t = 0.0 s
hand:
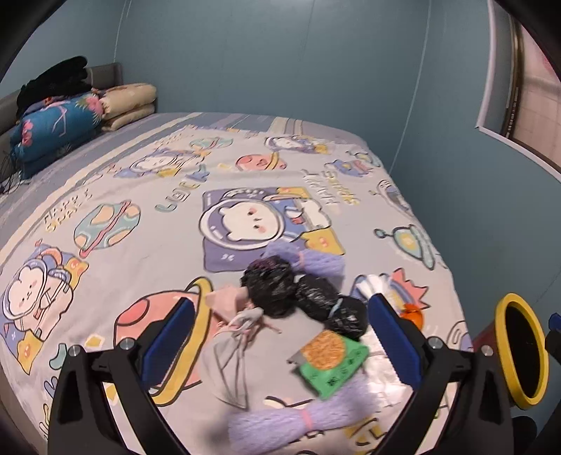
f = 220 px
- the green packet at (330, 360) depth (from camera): 19 cm
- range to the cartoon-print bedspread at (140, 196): 44 cm
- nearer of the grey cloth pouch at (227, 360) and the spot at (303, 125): the grey cloth pouch at (227, 360)
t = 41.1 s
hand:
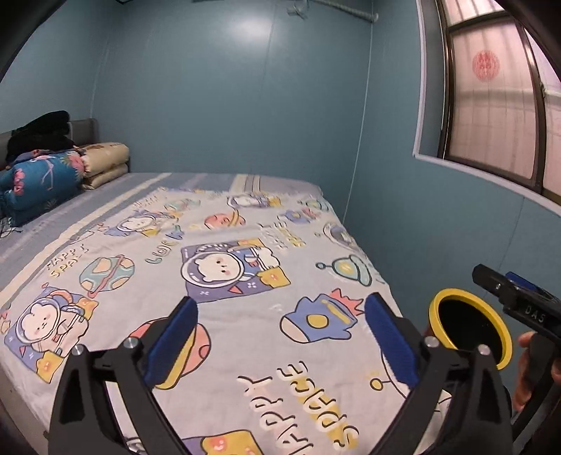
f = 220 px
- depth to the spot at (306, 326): 40 cm
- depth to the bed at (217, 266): 55 cm
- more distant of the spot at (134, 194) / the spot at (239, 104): the spot at (239, 104)
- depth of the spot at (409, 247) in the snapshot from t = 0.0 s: 42 cm
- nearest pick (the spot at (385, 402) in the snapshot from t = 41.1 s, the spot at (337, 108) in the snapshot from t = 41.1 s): the spot at (385, 402) in the snapshot from t = 41.1 s
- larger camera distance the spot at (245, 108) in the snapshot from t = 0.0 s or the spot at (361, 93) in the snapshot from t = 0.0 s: the spot at (245, 108) in the snapshot from t = 0.0 s
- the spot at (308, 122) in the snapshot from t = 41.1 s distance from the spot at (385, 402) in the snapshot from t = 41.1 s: 176 cm
